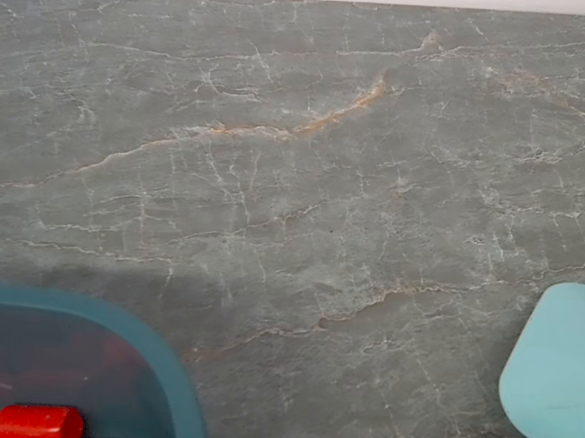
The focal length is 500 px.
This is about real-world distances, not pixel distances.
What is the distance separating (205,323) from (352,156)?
0.383ft

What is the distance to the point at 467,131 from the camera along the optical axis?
28.1 cm

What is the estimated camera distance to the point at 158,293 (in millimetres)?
217

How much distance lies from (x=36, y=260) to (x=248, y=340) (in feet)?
0.333

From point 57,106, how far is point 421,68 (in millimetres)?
218

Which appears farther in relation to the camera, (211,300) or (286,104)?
(286,104)

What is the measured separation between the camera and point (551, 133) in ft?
0.906

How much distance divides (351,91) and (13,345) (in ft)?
0.736

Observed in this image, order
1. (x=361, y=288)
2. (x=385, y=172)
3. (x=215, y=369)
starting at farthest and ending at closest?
(x=385, y=172)
(x=361, y=288)
(x=215, y=369)

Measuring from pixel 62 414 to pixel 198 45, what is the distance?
25.2 centimetres

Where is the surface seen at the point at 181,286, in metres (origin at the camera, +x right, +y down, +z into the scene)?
(-0.044, 0.027, 0.219)

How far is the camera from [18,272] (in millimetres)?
230

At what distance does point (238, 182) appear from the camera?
26.0 centimetres

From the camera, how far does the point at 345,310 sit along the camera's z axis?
0.671 feet

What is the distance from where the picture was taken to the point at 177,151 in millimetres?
280

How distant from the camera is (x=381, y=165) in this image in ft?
0.867

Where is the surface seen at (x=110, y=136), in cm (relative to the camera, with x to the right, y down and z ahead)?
(-9.4, -4.0, 29.1)

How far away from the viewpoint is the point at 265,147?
279mm

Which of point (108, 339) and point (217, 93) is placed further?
point (217, 93)

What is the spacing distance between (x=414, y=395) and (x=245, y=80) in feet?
0.704

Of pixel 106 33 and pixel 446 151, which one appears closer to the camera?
pixel 446 151

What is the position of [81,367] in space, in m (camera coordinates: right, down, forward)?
(-0.057, 0.039, 0.148)

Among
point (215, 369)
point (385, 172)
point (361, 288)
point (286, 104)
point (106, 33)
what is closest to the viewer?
point (215, 369)
